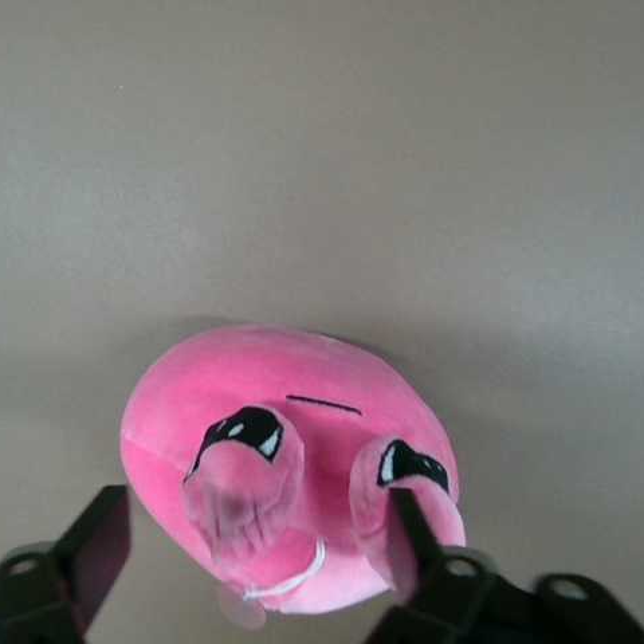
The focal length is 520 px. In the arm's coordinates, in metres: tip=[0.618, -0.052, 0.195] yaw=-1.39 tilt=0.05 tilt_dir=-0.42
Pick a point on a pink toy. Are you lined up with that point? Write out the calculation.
Pink toy: at (269, 436)
Going straight down, the gripper lands at: (258, 508)
Offset right in the picture ≈ 0.004 m
Offset up in the picture ≈ 0.022 m
Picture right, in the arm's axes = (cos(yaw), sin(yaw)) = (cos(-1.39), sin(-1.39)) = (0.180, -0.984)
Picture up, in the arm's axes = (-sin(yaw), cos(yaw)) = (0.984, 0.180)
Move = offset right * picture right + offset up * picture up = 0.004 * (0.180, -0.984) + 0.022 * (0.984, 0.180) = (0.022, 0.000) m
Target = tip + move = (0.618, -0.052) + (0.022, 0.000) = (0.640, -0.052) m
Length of the move = sqrt(0.022^2 + 0.000^2) = 0.022 m
Lined up (within 0.02 m)? 0.022 >= 0.02, so no
